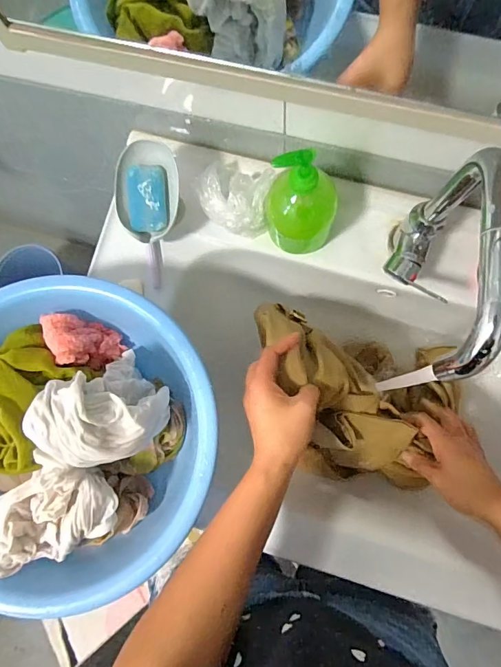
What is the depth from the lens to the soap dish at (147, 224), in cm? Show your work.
Edges: (154, 141), (154, 288)
Actual span across the line of sight ≈ 19.0 cm
Apparent span = 288 − 141 = 147 px
Focal length ≈ 400 px
Depth = focal length × actual span ÷ apparent span = 400 × 19.0 ÷ 147 = 51.7 cm
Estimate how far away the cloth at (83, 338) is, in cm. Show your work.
Edges: (42, 337), (127, 348)
Actual span across the line of sight ≈ 10.5 cm
Apparent span = √((127 − 42)² + (348 − 337)²) = 86 px
Depth = focal length × actual span ÷ apparent span = 400 × 10.5 ÷ 86 = 48.8 cm
